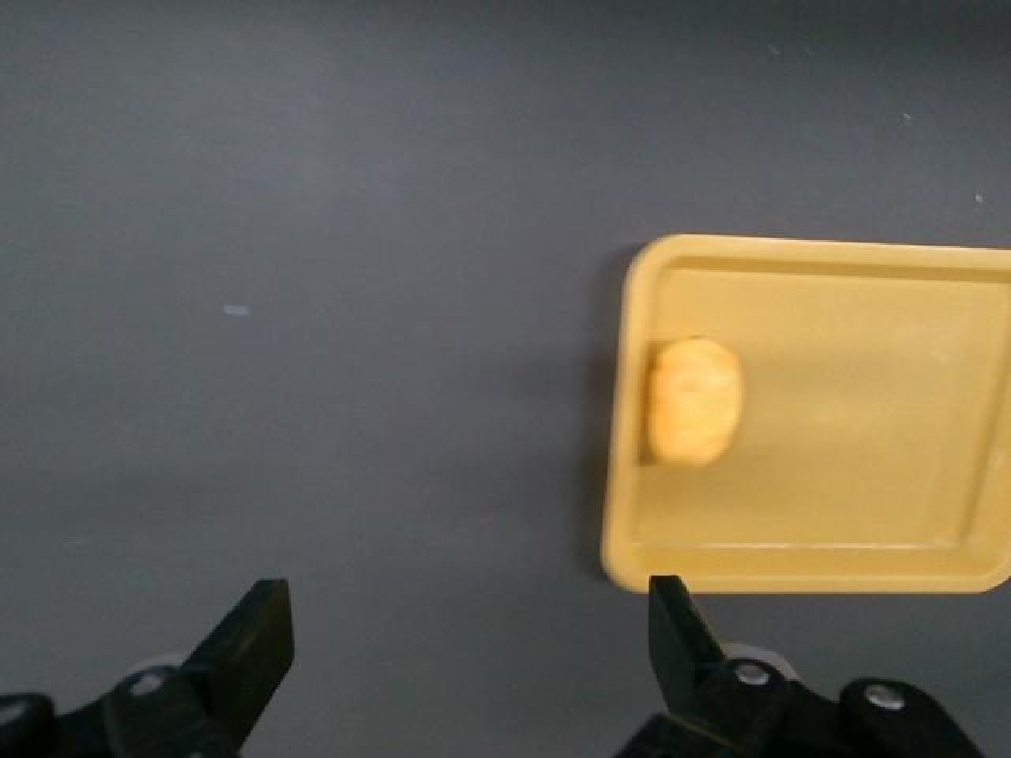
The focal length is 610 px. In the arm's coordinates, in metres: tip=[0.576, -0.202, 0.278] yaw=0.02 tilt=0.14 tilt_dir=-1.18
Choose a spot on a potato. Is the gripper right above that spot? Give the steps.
Potato: pixel (697, 378)
Going straight down, the gripper lands at: (476, 387)
Error right in the picture ≈ 0.144 m
Error up in the picture ≈ 0.013 m
Picture right, in the arm's axes = (cos(yaw), sin(yaw)) = (cos(0.02), sin(0.02)) = (1.000, 0.020)
Picture up, in the arm's axes = (-sin(yaw), cos(yaw)) = (-0.020, 1.000)
Move = error right · picture right + error up · picture up = 0.144 · (1.000, 0.020) + 0.013 · (-0.020, 1.000) = (0.144, 0.016) m
Target = tip + move = (0.576, -0.202) + (0.144, 0.016) = (0.720, -0.186) m
Length of the move = √(0.144² + 0.016²) = 0.145 m
Lined up (within 0.02 m)? 0.145 ≥ 0.02, so no
